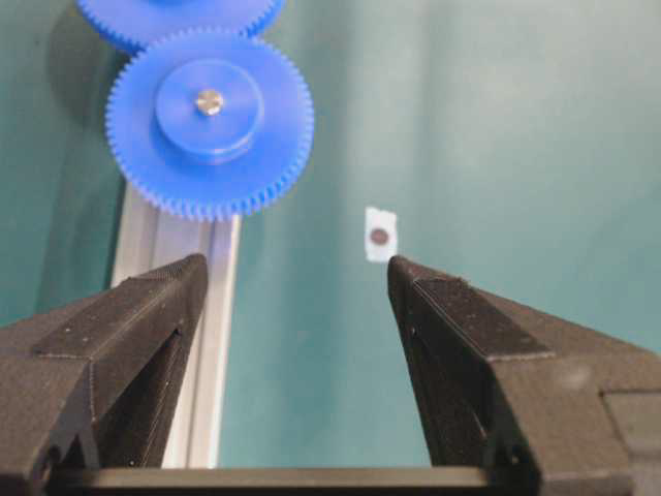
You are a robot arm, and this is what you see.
[request] What's the depth to the point at 619,237 (centimetres)? Return JSON.
[reply] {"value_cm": 38.7}
[request] Quick sanity check: the point at 375,353 more than 20 centimetres out from the camera? Return JSON.
[reply] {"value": true}
[request] From the camera, how far is the gear at pixel 212,124 (centimetres)? Return JSON.
[reply] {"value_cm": 30.7}
[request] Estimate the camera's range to the point at 558,291. Measure in centimetres. Return JSON.
[reply] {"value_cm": 37.2}
[request] How far back from the lens is the point at 153,90 (centimetres)? Return JSON.
[reply] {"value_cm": 31.8}
[request] What's the camera depth reading for the point at 497,205 (centimetres)? Return JSON.
[reply] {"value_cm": 38.7}
[request] how far away is the point at 548,180 from the camera in this shot
Measure in centimetres. Return JSON.
[reply] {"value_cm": 39.6}
[request] What is the distance between the camera and the point at 625,214 (centimetres)? Return JSON.
[reply] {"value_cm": 39.2}
